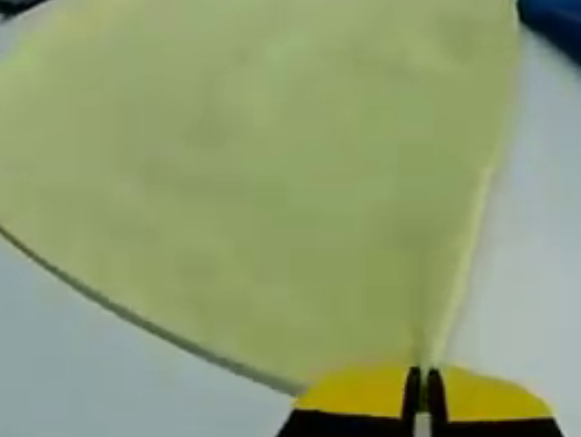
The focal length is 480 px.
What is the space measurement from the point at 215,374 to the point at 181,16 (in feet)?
0.735

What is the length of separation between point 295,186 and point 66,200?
0.375 ft

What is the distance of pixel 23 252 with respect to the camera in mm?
200

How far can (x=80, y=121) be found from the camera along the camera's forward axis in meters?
0.243

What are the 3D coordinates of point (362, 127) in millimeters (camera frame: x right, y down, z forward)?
(29, -36, 186)

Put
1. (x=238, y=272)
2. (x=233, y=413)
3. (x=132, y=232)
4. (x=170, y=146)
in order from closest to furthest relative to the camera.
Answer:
(x=233, y=413), (x=238, y=272), (x=132, y=232), (x=170, y=146)

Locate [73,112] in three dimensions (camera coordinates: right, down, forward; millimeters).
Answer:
(-128, -54, 251)

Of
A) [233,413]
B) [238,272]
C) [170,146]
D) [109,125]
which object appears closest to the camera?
[233,413]

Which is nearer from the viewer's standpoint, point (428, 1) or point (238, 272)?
point (238, 272)

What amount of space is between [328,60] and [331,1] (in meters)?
0.056

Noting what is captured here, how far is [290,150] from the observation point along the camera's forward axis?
189mm

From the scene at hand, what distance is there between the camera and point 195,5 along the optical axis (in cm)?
28.5

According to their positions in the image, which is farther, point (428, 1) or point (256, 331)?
point (428, 1)

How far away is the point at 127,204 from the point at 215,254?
0.176ft

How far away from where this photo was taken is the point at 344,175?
0.575 feet

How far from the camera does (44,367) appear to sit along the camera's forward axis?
163mm

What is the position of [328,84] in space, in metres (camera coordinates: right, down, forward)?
(0.016, -0.059, 0.206)

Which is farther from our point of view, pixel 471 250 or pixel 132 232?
pixel 132 232

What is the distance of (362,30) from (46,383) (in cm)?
21.6

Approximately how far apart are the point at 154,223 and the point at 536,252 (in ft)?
0.465

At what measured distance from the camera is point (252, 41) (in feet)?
0.795

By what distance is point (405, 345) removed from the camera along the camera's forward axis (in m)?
0.133

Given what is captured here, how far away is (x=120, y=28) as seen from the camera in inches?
11.59
